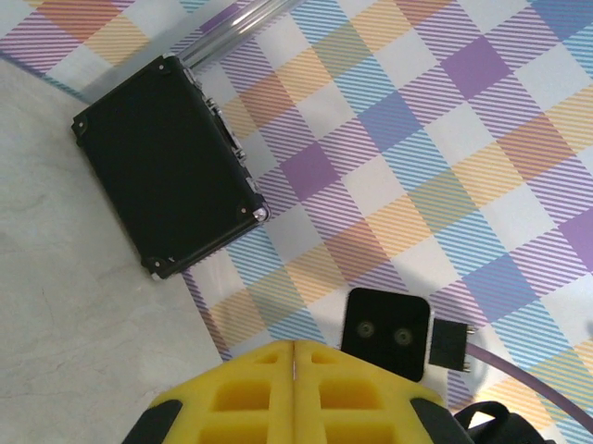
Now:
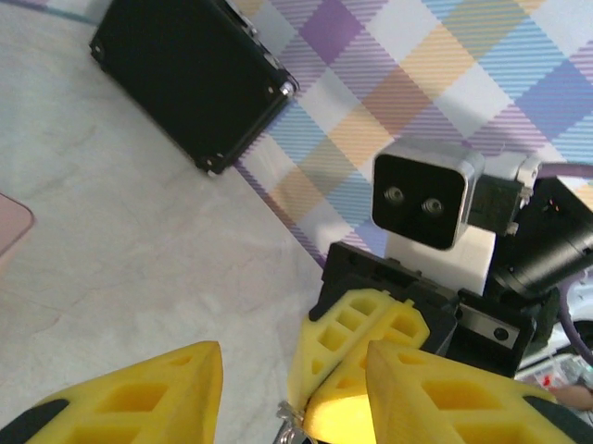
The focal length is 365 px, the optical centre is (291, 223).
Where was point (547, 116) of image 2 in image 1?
[488, 298]
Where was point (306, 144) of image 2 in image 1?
[260, 269]
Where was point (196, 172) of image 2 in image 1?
[139, 271]
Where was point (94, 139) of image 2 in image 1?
[38, 209]
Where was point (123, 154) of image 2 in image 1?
[65, 233]
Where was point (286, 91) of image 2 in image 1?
[258, 215]
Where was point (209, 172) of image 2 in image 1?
[154, 275]
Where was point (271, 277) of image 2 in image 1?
hidden
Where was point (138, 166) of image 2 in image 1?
[77, 249]
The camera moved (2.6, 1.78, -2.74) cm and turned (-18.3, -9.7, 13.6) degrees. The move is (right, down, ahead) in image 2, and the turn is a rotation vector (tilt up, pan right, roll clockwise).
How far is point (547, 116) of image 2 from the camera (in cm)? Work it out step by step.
Same point in image 1: (488, 298)
Lens distortion: small
With the camera's turn undone = (488, 298) rotated by (18.3, 9.7, -13.6) degrees = (578, 120)
Shift in x = 578 - 547 = 31 px
Pixels from centre = 578 - 291 = 287 px
Depth = (focal length * move right - pixels from centre * move ahead) / shift = (365 * 2.6 - 287 * (-2.74)) / 31 = (949 - (-786.38)) / 31 = 1735.38 / 31 = 56.0 cm
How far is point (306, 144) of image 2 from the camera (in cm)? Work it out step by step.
Same point in image 1: (260, 269)
Lens distortion: small
With the camera's turn undone = (260, 269) rotated by (18.3, 9.7, -13.6) degrees = (320, 151)
Shift in x = 320 - 306 = 14 px
Pixels from centre = 320 - 291 = 29 px
Depth = (focal length * move right - pixels from centre * move ahead) / shift = (365 * 2.6 - 29 * (-2.74)) / 14 = (949 - (-79.46)) / 14 = 1028.46 / 14 = 73.5 cm
